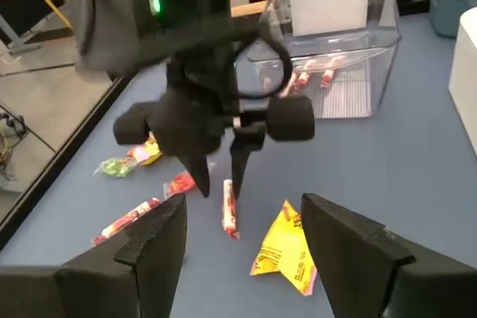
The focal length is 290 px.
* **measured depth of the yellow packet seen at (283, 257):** 241 mm
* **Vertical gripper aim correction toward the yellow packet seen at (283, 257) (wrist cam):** down
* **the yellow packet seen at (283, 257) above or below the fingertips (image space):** below
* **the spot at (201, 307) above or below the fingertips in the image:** below
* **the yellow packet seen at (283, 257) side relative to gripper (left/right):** right
